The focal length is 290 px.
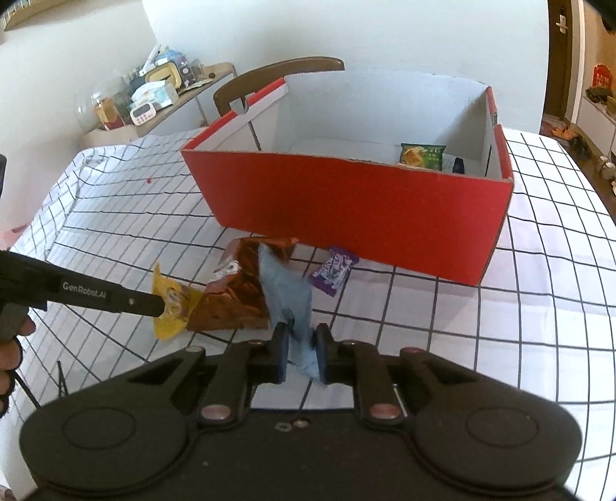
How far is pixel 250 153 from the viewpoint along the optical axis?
201 millimetres

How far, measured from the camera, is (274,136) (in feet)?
1.199

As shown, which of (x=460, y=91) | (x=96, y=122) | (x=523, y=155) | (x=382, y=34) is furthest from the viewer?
(x=382, y=34)

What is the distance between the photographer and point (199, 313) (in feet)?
0.709

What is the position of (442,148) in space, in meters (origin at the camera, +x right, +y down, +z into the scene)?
(0.155, -0.126, 0.274)

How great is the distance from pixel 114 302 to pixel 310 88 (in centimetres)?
35.3

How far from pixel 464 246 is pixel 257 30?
115.6 cm

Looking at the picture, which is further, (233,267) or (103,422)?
(233,267)

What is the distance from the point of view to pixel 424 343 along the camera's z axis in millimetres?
192

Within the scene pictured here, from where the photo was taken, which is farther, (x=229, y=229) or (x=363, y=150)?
(x=363, y=150)

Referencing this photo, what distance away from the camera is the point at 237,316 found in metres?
0.208

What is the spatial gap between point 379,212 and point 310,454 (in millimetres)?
172

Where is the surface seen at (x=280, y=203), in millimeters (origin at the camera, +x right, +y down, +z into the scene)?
(-19, -50, 239)

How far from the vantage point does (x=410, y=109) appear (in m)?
0.306

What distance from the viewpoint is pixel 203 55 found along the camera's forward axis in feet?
3.170

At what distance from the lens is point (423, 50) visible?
75.2 centimetres

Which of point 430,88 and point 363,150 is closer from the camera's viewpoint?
point 430,88

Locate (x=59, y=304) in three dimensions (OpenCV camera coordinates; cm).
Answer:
(-37.2, 6.5, 31.5)

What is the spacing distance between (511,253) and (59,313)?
566 millimetres

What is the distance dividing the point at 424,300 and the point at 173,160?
51.4cm

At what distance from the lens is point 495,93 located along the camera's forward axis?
2.521ft

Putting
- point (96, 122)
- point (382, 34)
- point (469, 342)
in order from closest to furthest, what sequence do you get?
point (469, 342) < point (96, 122) < point (382, 34)

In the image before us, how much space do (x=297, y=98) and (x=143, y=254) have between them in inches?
11.89
